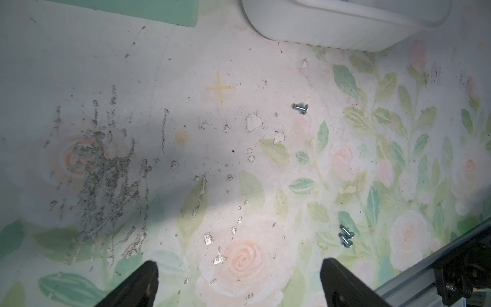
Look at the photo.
gripper advance to level with the small screw seen at [297, 107] (centimeters) ... 14.9
lateral gap from the fingertips to the small screw seen at [297, 107] (centimeters; positive means right) ... 6.7
Vertical gripper aim correction toward the small screw seen at [297, 107] (wrist cam) ... up
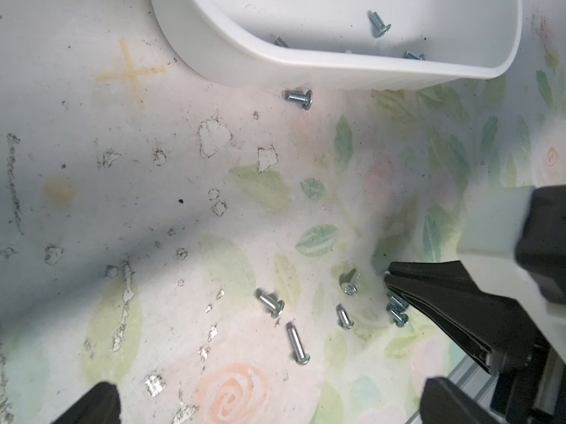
gripper advance to level with the screw seen at [302, 358] (centimeters) ... 8.1
lateral gap from the fingertips to the screw seen at [302, 358] (centimeters; count right as positive) ... 1.9
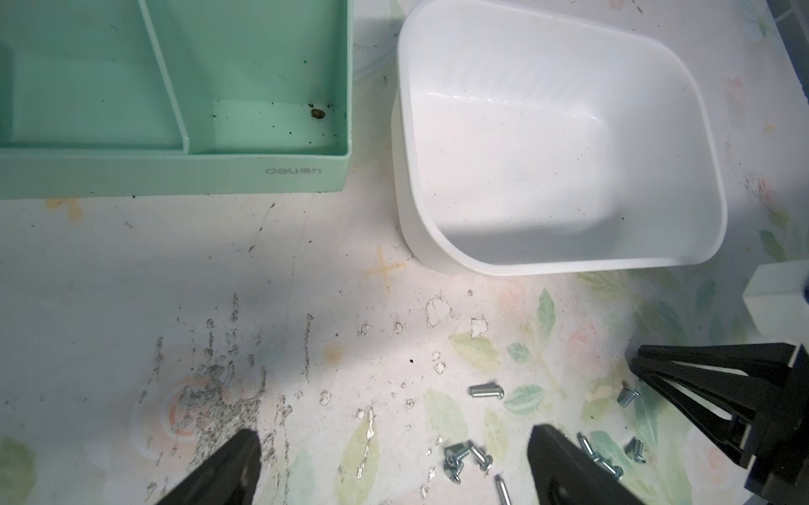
gripper advance to level with the screw seen at [487, 390] (centimeters) ... 8.4
lateral gap from the fingertips to the screw seen at [487, 390] (centimeters; positive means right) ... 6.6
